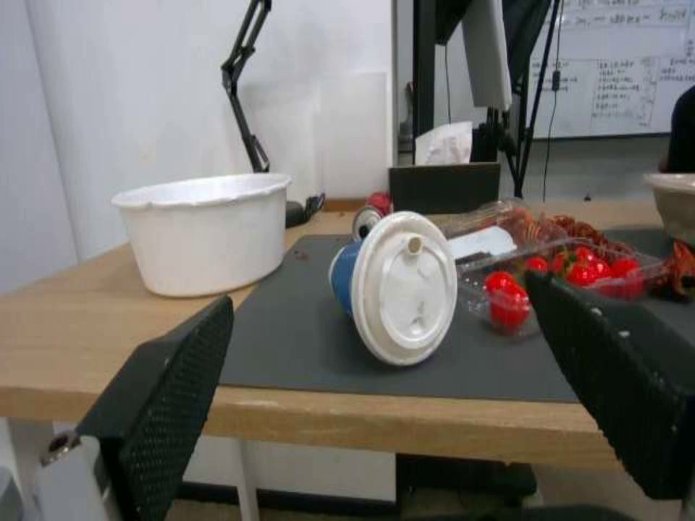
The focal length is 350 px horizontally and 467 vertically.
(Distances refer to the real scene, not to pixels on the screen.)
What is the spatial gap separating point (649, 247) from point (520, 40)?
0.967 m

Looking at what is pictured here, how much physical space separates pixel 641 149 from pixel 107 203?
3272 millimetres

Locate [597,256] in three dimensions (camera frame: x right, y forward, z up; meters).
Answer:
(0.296, 0.412, 0.007)

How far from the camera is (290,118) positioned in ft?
2.798

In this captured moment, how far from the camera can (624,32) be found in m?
2.236

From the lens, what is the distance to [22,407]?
285 millimetres

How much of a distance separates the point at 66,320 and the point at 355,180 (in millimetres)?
575

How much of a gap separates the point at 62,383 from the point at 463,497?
1177 millimetres

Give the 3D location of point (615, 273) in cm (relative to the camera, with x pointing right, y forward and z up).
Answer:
(27.2, 35.4, -0.7)

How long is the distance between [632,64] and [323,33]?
2473 millimetres

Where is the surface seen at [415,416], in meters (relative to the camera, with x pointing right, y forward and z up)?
(0.045, 0.230, -0.074)

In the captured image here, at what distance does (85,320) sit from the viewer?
1.274 feet

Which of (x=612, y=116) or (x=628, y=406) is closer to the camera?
(x=628, y=406)

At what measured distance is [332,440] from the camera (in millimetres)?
242

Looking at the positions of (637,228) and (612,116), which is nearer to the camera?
(637,228)

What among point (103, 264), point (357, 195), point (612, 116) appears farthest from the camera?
point (612, 116)

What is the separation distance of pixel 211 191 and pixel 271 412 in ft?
1.315

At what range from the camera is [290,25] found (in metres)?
0.808

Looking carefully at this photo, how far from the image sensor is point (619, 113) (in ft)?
7.682

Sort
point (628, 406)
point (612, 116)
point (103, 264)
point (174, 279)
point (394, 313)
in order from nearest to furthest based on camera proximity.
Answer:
point (628, 406), point (394, 313), point (174, 279), point (103, 264), point (612, 116)

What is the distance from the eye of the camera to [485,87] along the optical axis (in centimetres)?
139.4

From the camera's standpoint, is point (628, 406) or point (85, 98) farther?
point (85, 98)

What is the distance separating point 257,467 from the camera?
44.87 inches
